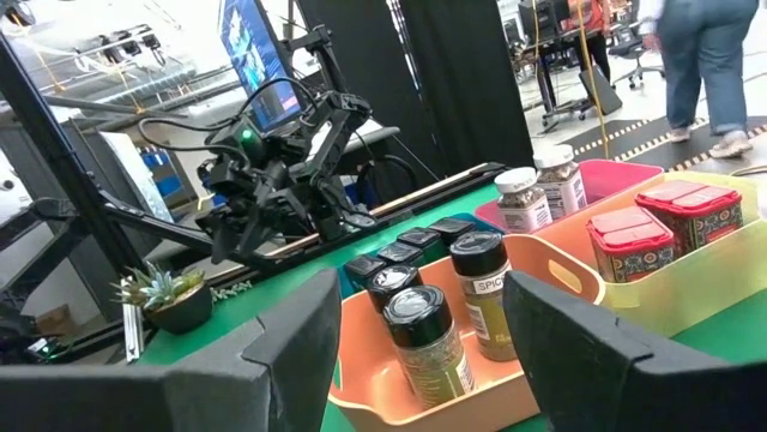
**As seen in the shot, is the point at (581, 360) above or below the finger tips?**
below

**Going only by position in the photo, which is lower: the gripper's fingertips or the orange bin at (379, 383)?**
the orange bin at (379, 383)

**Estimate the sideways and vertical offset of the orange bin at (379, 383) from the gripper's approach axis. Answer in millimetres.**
18 left; 213 down

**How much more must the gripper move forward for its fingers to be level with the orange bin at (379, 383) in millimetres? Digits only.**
186

